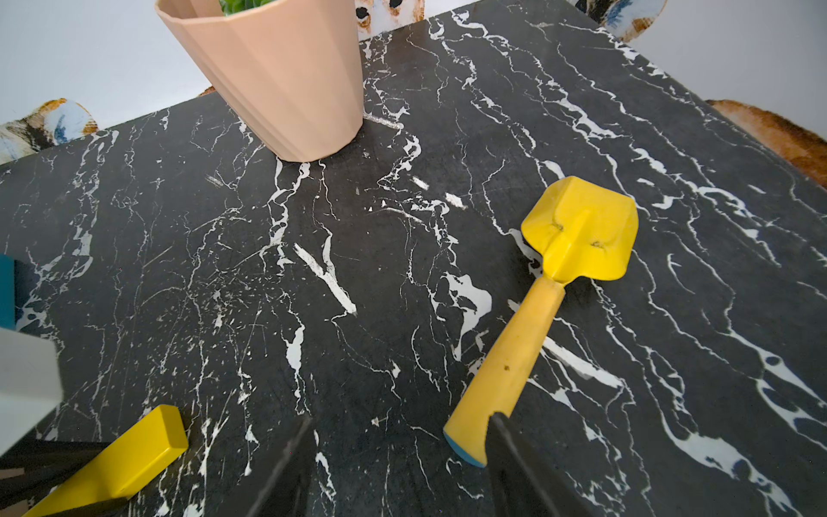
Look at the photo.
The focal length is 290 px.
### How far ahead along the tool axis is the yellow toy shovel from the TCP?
Roughly 6.0 centimeters ahead of the tips.

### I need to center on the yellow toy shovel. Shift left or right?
Right for the yellow toy shovel.

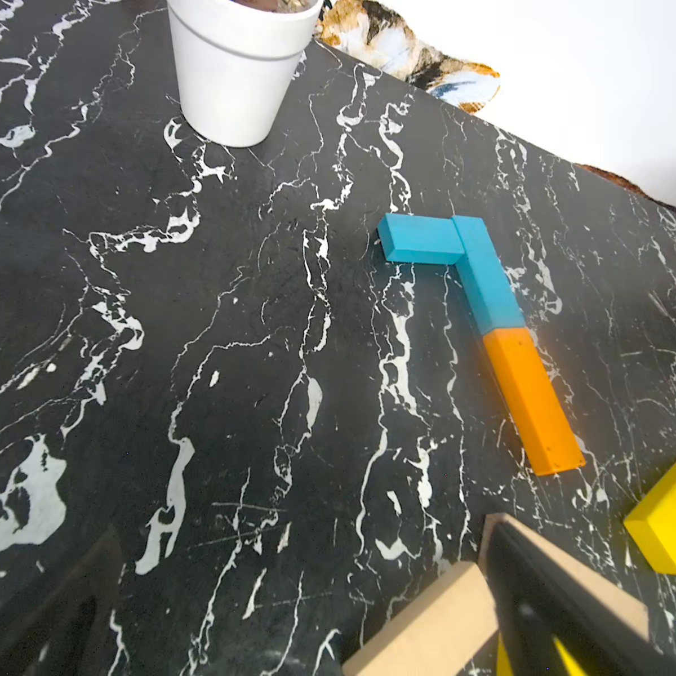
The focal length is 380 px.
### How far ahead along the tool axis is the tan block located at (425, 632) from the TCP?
Roughly 2.6 centimeters ahead of the tips.

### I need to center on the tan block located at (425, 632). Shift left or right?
Right for the tan block located at (425, 632).

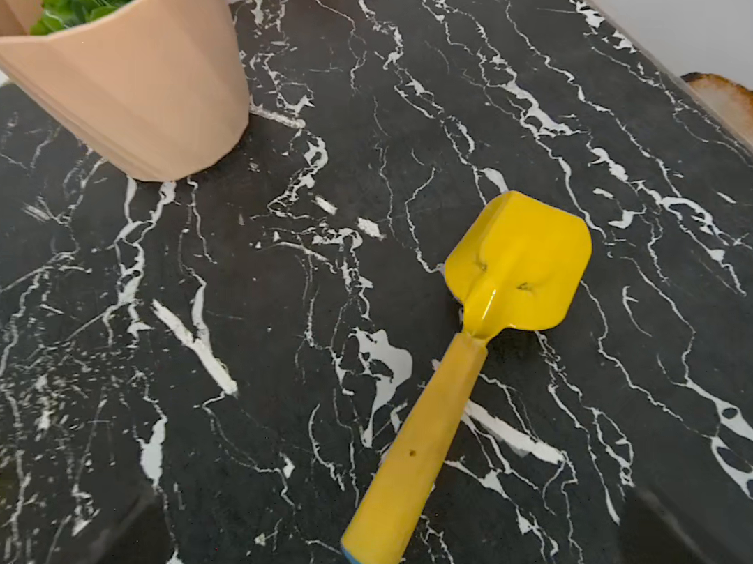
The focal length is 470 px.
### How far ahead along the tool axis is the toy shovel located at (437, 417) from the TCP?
Roughly 9.0 centimeters ahead of the tips.

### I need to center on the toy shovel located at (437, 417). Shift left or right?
Right for the toy shovel located at (437, 417).

